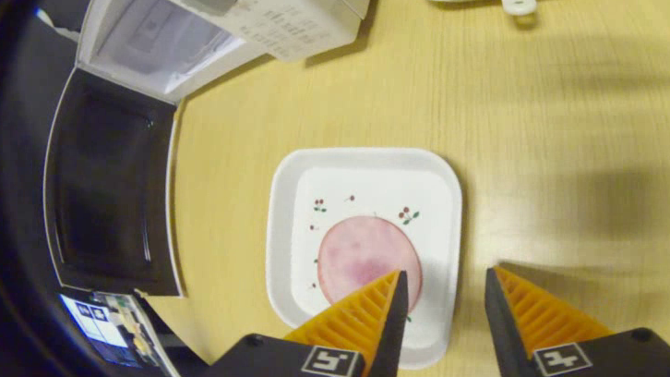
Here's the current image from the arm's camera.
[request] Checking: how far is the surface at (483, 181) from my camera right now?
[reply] 15.4cm
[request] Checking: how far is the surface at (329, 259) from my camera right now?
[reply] 20.9cm
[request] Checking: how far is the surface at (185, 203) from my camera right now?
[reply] 41.7cm
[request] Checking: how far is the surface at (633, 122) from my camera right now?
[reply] 9.6cm
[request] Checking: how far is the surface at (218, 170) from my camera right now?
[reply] 34.9cm
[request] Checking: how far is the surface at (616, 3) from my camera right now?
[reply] 9.2cm
